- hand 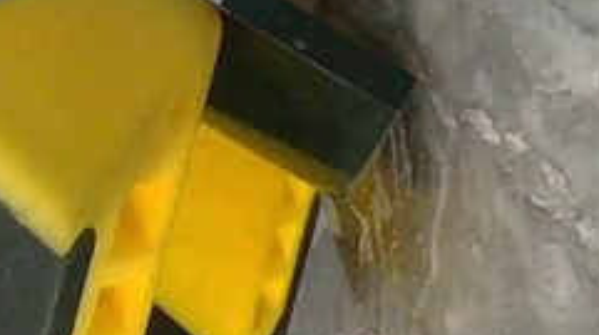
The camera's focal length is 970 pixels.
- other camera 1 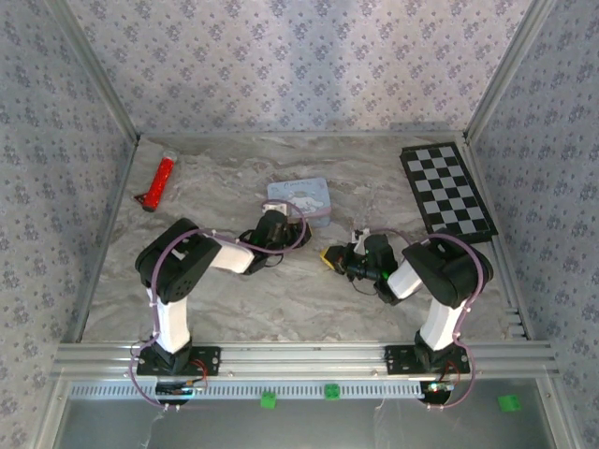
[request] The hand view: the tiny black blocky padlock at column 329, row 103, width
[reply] It measures about 2.7cm.
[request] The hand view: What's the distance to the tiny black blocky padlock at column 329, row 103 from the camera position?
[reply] 14.0cm.
